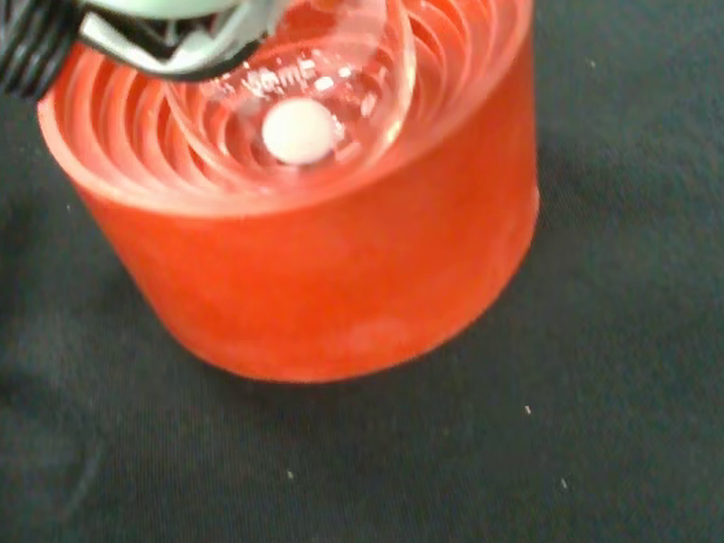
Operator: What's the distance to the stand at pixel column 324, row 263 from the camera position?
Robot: 141 mm
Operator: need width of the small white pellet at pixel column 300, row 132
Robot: 13 mm
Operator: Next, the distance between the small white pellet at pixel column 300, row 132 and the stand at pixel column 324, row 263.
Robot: 26 mm
